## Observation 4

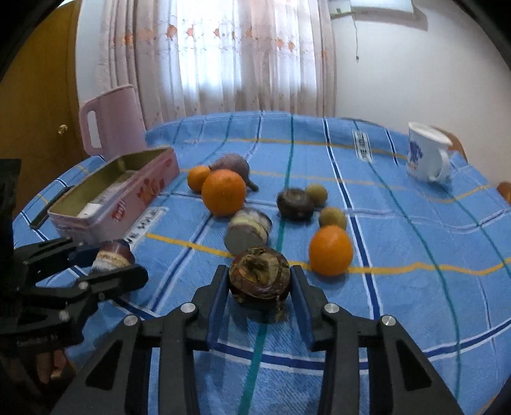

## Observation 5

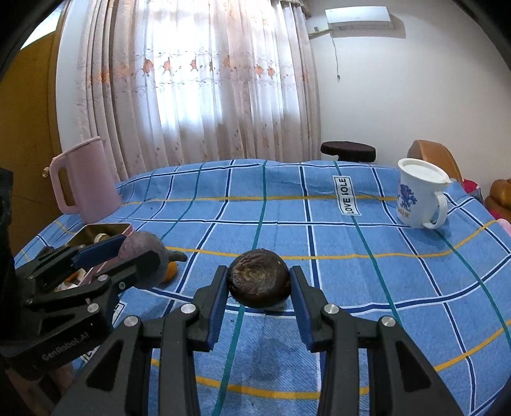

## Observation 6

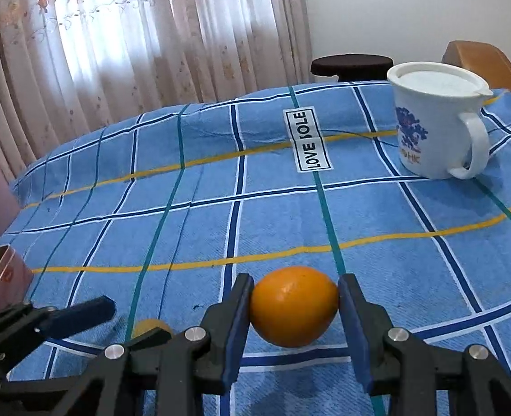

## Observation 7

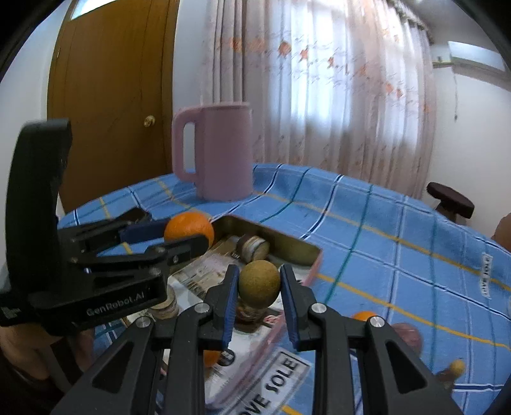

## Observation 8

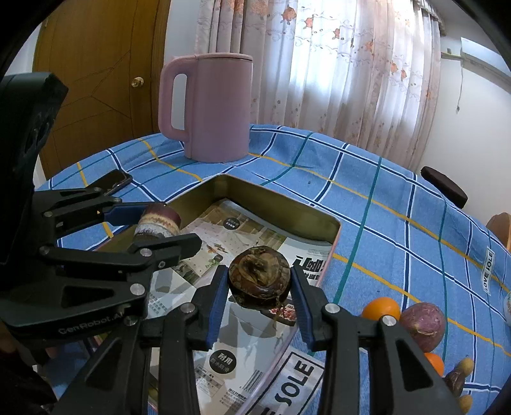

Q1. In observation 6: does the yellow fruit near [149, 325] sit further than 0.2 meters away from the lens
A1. no

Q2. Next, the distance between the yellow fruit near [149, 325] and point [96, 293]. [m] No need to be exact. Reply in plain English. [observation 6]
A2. That's roughly 0.09 meters.

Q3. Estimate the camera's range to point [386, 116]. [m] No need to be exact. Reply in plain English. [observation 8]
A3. Close to 1.17 meters.

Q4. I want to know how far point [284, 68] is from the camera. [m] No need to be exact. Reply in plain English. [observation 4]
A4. Estimated at 1.37 meters.

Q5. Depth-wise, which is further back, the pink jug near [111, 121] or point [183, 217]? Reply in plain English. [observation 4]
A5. I think the pink jug near [111, 121].

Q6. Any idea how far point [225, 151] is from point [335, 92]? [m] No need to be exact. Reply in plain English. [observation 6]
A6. Around 0.15 meters.

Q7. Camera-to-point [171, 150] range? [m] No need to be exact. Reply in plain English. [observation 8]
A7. Roughly 0.39 meters.

